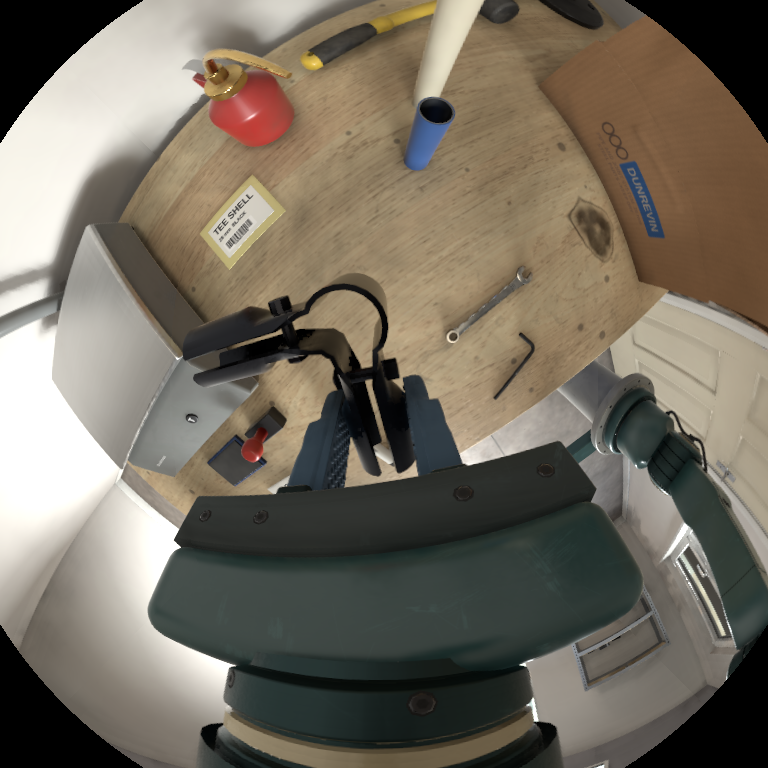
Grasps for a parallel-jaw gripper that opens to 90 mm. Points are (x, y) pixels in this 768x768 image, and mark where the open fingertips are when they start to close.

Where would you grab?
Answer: [[400, 117], [457, 138]]

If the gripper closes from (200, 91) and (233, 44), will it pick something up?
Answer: Yes

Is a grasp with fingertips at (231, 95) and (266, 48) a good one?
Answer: No

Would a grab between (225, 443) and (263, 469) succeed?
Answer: No

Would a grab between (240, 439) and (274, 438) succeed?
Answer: Yes

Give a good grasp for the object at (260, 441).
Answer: [[244, 429], [269, 452]]

